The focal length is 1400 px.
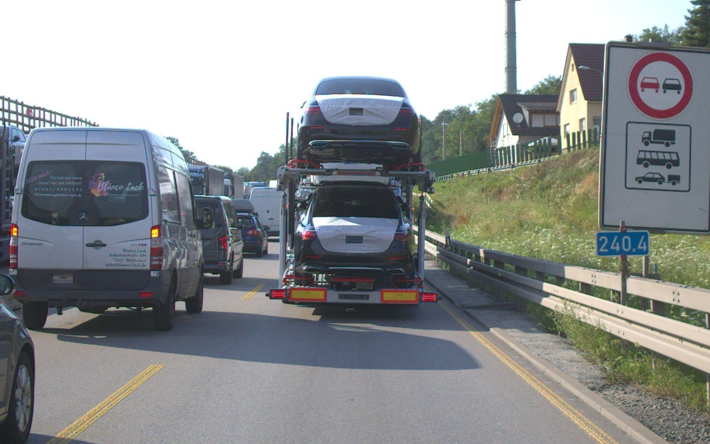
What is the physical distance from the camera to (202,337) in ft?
58.3

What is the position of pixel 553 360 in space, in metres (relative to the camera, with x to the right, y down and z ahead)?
(2.09, 1.46, 14.80)

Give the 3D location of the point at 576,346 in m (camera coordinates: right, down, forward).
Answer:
(2.64, 1.48, 16.73)

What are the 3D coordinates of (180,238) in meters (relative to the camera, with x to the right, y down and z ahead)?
(-2.24, 0.21, 17.97)

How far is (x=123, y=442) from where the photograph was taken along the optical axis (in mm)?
9479

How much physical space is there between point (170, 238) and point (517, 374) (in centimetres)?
543

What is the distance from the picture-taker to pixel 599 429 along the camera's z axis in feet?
33.4

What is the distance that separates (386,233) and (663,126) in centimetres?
628

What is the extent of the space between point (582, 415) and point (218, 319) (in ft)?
34.8

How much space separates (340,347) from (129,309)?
10.4ft

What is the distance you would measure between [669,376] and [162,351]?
19.9 ft

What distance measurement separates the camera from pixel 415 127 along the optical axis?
20.5 m

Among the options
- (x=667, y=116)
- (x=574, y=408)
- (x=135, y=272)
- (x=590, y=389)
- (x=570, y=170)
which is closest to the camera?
(x=574, y=408)

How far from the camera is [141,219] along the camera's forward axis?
57.0 feet

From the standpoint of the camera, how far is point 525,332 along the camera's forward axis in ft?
61.2

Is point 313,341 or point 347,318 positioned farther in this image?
point 347,318

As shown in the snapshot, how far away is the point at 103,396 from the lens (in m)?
11.9

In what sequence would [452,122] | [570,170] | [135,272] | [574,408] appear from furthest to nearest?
[570,170]
[452,122]
[135,272]
[574,408]

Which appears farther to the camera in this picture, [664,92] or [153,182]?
[153,182]

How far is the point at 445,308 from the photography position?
24.3 m

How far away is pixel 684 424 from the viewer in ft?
34.6

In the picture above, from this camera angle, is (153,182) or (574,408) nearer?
(574,408)

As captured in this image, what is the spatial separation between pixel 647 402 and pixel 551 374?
1.90 meters
